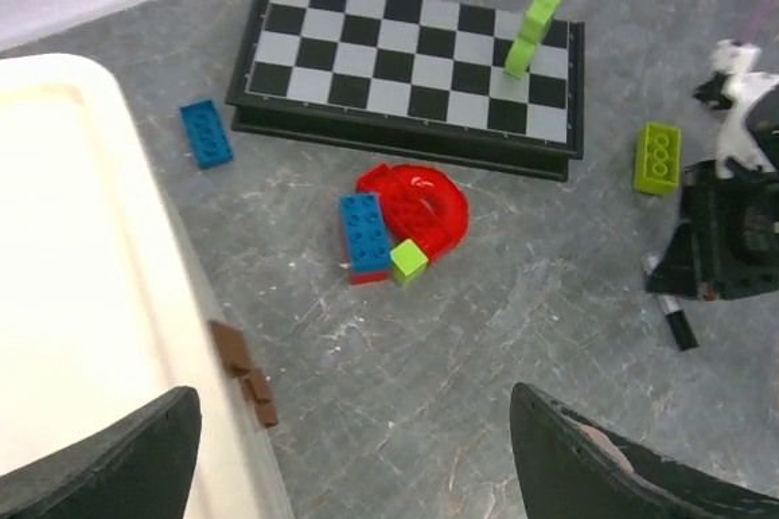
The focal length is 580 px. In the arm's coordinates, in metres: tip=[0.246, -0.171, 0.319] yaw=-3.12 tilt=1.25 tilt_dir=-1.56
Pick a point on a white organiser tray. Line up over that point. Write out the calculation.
White organiser tray: pixel (47, 332)
Going straight down, the gripper lands at: (340, 498)
Error right in the picture ~ -0.114 m
Error up in the picture ~ 0.040 m
Picture right, in the arm's axes = (cos(yaw), sin(yaw)) = (cos(-3.12), sin(-3.12)) = (-1.000, -0.022)
Picture up, in the arm's axes = (-sin(yaw), cos(yaw)) = (0.022, -1.000)
Move = error right * picture right + error up * picture up = -0.114 * (-1.000, -0.022) + 0.040 * (0.022, -1.000) = (0.115, -0.037) m
New position = tip + move = (0.246, -0.171) + (0.115, -0.037) = (0.361, -0.208) m
Length of the move = sqrt(0.115**2 + (-0.037)**2) = 0.121 m
Lined up before the move (within 0.02 m)? 0.121 >= 0.02, so no
